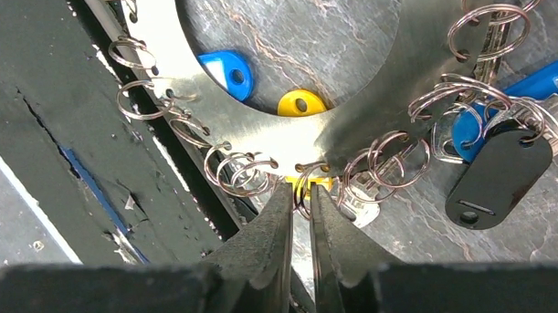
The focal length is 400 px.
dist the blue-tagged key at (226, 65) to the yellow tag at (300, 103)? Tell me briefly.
approx 3.4 centimetres
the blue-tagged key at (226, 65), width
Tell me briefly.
Approximately 2.2 centimetres.
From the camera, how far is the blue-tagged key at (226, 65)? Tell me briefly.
Approximately 15.7 centimetres.
